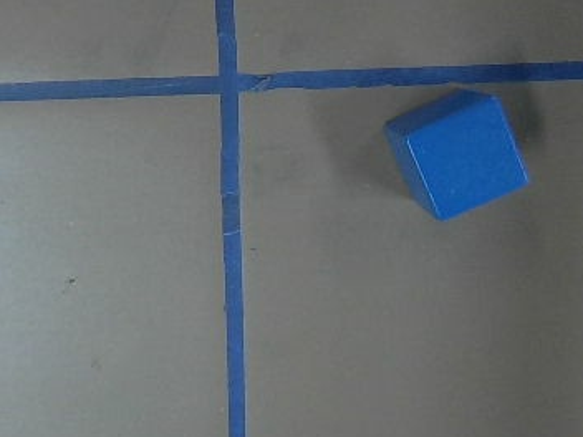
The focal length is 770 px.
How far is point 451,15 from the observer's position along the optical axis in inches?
16.62

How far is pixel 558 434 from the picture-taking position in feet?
1.609

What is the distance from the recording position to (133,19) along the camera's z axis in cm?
40.4

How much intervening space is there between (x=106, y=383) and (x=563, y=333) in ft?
0.891

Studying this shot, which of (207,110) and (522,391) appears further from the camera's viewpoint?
(522,391)

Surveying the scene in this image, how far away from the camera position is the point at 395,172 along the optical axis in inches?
17.28

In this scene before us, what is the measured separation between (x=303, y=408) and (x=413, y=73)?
0.676 ft

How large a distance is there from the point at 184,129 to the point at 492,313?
8.25 inches

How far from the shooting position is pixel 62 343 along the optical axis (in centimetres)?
44.2

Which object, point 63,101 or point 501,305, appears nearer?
point 63,101

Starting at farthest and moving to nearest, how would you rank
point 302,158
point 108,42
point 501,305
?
point 501,305
point 302,158
point 108,42

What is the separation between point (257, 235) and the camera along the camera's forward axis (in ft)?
1.440

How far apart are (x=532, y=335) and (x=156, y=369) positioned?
22.3cm

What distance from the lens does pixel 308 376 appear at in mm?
463

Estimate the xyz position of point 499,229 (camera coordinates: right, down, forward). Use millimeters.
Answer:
(118, 6, 454)

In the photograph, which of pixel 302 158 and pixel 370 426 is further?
pixel 370 426

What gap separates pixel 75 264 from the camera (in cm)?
43.1

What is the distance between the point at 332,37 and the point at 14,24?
17.1 centimetres

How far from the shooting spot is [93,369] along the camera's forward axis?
1.468 feet

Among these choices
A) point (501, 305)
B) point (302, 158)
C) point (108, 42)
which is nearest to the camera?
point (108, 42)

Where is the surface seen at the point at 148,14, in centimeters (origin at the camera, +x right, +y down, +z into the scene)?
(-7.6, -11.0, 40.4)

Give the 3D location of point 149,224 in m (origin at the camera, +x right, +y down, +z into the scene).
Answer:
(-0.080, 0.003, 0.431)

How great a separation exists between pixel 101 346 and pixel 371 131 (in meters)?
0.199
